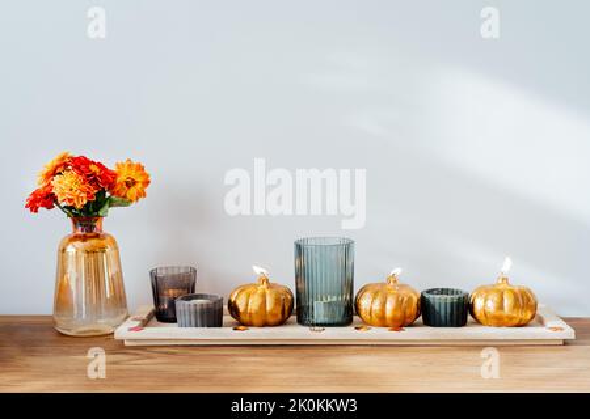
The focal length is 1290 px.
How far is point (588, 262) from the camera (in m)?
1.791
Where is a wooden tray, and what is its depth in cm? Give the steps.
Pixel: (295, 333)
Edges: (114, 337), (574, 333)
Size in the image = √((574 − 114)² + (337 − 333)²) = 460 px
Physical size ≈ 57.6 cm
Distance from the camera = focal length × physical size / size in the image = 1290 × 57.6 / 460 = 161.5 cm
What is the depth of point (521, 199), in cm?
178.1
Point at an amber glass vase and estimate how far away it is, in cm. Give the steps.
Pixel: (88, 282)
Edges: (88, 218), (89, 335)
Size in the image = √((89 − 88)² + (335 − 218)²) = 117 px
Physical size ≈ 15.4 cm
Distance from the camera = focal length × physical size / size in the image = 1290 × 15.4 / 117 = 169.8 cm
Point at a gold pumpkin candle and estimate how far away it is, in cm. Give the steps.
Pixel: (502, 303)
Edges: (470, 301), (535, 303)
Size in the image = √((535 − 470)² + (303 − 301)²) = 65 px
Physical size ≈ 8.3 cm
Distance from the camera = focal length × physical size / size in the image = 1290 × 8.3 / 65 = 164.7 cm
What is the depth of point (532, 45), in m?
1.761
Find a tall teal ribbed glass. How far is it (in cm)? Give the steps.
Pixel: (324, 280)
Edges: (324, 237), (325, 325)
Size in the image = √((325 − 324)² + (325 − 237)²) = 88 px
Physical size ≈ 11.3 cm
Distance from the camera = focal length × physical size / size in the image = 1290 × 11.3 / 88 = 165.6 cm
